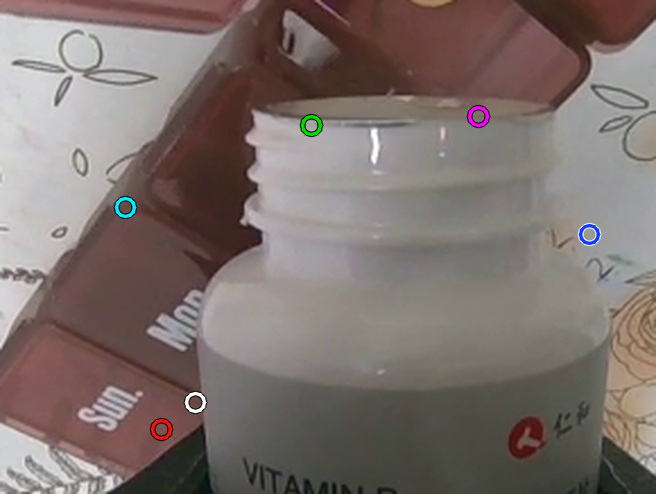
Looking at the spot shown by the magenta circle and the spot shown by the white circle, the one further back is the spot shown by the white circle.
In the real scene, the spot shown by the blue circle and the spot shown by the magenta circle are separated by 76 mm, point to point.
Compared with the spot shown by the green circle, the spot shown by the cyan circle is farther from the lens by 48 mm.
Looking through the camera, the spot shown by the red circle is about 160 mm away.
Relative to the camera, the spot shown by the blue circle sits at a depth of 158 mm.
